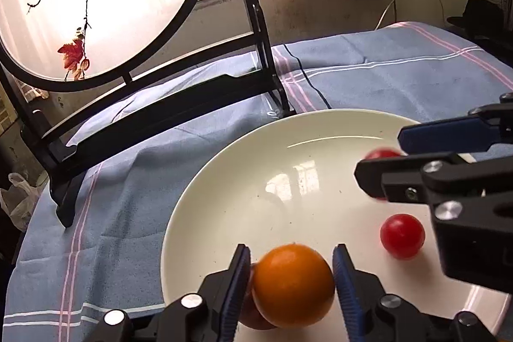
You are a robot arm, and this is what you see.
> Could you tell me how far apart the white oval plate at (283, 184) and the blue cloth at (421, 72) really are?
Roughly 0.306m.
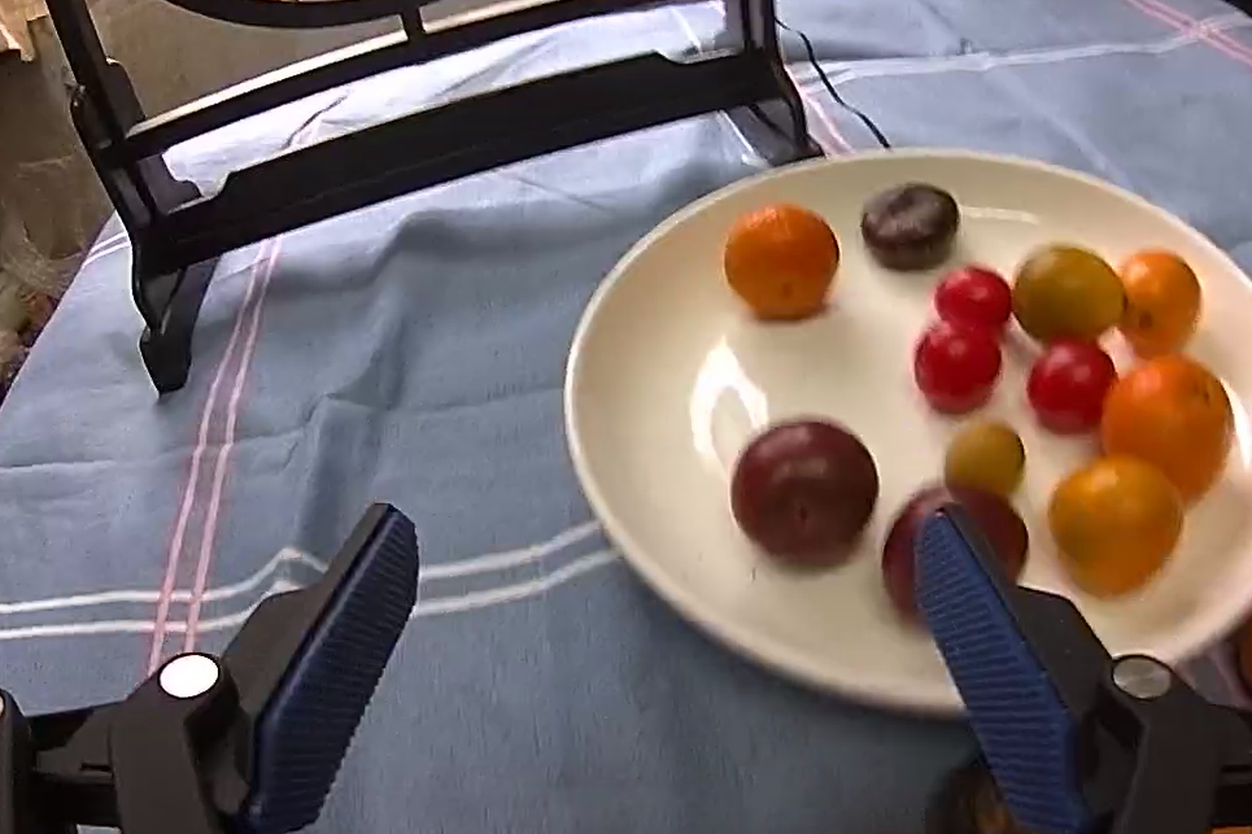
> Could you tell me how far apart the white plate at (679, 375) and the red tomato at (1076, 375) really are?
Roughly 0.138m.
